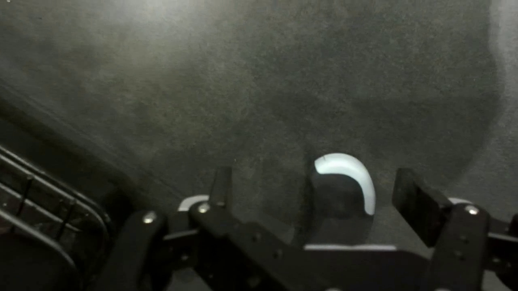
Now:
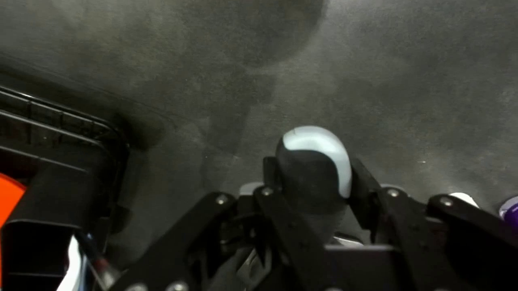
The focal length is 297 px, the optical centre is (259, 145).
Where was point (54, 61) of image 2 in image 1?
[57, 100]
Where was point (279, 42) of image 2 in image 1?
[387, 131]
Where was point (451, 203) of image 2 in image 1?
on the gripper
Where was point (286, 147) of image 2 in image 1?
moved
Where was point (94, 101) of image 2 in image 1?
[95, 163]
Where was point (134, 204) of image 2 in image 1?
out of view
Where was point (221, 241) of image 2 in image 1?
on the gripper
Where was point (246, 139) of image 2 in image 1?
hidden
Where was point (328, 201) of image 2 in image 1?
moved
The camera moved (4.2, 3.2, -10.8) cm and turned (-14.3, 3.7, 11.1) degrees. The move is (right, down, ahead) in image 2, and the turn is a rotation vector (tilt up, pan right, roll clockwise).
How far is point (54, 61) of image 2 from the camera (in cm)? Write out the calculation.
Same point in image 1: (57, 100)
Lens distortion: small
Corrected for the turn = (57, 100) rotated by (14.3, -3.7, -11.1) degrees = (2, 63)
Shift in x = 2 − 54 = -52 px
Pixels from centre = 2 − 259 = -257 px
Depth = (focal length × move right − pixels from centre × move ahead) ÷ shift = (297 × 4.2 − (-257) × (-10.8)) ÷ (-52) = (1247.4 − 2775.6) ÷ (-52) = -1528.2 ÷ (-52) = 29.4 cm
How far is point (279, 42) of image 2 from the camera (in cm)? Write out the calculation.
Same point in image 1: (387, 131)
Lens distortion: small
Corrected for the turn = (387, 131) rotated by (14.3, -3.7, -11.1) degrees = (359, 32)
Shift in x = 359 − 279 = 80 px
Pixels from centre = 359 − 259 = 100 px
Depth = (focal length × move right − pixels from centre × move ahead) ÷ shift = (297 × 4.2 − 100 × (-10.8)) ÷ 80 = (1247.4 − (-1080)) ÷ 80 = 2327.4 ÷ 80 = 29.1 cm
